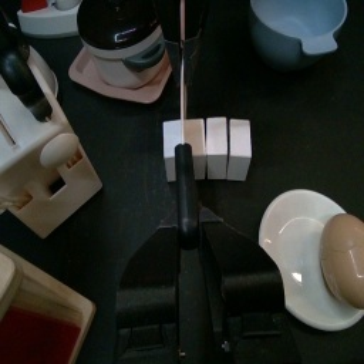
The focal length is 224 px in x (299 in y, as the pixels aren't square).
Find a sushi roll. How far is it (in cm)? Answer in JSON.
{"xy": [218, 146], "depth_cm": 19.8}
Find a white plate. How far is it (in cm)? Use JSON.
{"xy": [292, 249], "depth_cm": 18.8}
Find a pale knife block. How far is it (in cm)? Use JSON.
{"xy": [36, 164], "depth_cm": 14.8}
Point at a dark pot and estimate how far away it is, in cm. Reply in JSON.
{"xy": [126, 43], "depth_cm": 22.7}
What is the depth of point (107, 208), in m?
0.215
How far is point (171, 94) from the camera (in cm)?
26.9
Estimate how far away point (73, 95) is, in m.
0.275
